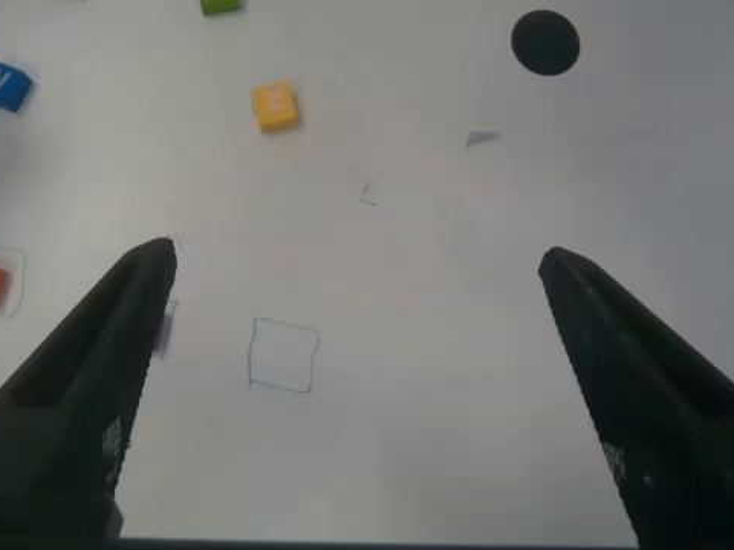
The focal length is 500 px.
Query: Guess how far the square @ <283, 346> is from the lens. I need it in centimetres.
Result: 37 centimeters.
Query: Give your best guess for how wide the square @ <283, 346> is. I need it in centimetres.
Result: Probably around 5 centimeters.
